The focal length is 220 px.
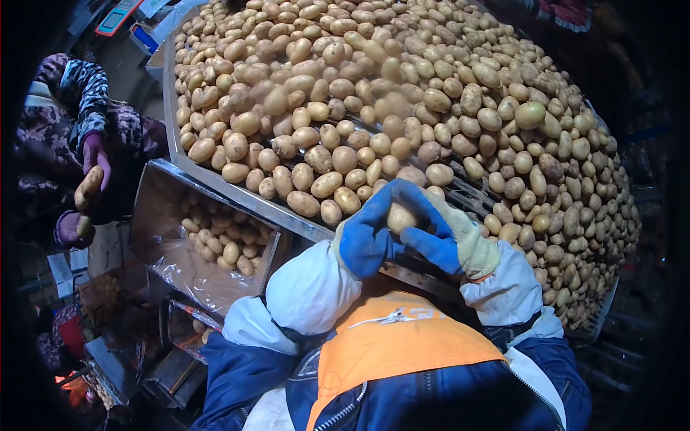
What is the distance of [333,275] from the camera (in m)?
0.266

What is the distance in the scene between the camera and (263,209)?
1.212ft

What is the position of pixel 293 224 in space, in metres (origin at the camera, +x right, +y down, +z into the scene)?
(-0.089, 0.022, 0.371)

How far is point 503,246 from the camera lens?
0.839 ft

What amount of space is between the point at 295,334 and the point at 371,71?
0.513 metres

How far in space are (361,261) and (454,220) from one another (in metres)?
0.132

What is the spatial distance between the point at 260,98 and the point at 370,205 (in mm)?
317

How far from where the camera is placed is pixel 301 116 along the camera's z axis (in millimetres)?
383

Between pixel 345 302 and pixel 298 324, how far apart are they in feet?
0.232

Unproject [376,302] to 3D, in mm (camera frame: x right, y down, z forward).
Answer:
(51, 151, 342)

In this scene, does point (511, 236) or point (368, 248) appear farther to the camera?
point (511, 236)

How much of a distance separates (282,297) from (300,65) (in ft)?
1.388

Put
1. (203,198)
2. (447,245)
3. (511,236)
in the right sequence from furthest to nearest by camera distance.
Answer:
(203,198), (511,236), (447,245)

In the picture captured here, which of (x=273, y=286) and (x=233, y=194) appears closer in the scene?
(x=273, y=286)

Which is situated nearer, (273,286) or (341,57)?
(273,286)

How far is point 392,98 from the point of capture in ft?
1.331

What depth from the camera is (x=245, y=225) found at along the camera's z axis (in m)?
0.608

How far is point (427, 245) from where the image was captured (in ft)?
0.872

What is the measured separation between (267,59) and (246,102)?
0.480 feet

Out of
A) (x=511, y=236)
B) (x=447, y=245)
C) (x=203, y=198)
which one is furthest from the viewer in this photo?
(x=203, y=198)

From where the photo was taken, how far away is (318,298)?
26.0cm

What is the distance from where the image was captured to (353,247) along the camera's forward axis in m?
0.279

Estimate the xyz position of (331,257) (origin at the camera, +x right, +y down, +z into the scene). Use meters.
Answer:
(-0.018, 0.059, 0.278)
